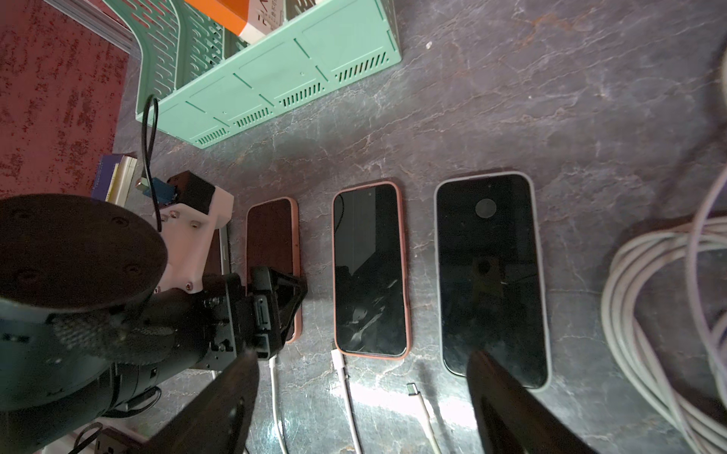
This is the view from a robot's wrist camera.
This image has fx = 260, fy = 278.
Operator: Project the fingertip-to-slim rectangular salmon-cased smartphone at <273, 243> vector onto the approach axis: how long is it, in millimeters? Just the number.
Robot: 196
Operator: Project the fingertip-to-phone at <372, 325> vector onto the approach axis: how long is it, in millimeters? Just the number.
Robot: 109
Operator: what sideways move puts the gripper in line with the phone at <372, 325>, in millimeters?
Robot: 11 right
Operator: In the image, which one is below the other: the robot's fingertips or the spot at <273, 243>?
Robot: the robot's fingertips
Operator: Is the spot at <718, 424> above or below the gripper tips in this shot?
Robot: below
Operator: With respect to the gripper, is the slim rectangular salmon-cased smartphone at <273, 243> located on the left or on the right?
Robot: left
